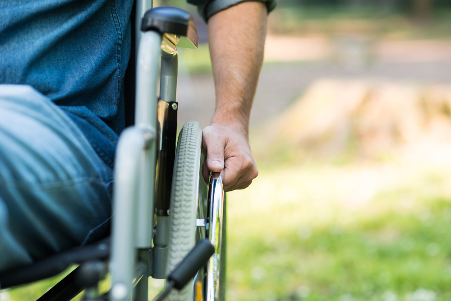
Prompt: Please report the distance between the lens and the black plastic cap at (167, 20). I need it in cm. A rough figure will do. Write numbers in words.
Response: seventy-nine centimetres

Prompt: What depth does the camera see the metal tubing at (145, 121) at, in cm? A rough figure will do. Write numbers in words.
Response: seventy-seven centimetres

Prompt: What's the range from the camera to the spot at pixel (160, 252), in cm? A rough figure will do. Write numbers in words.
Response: ninety centimetres

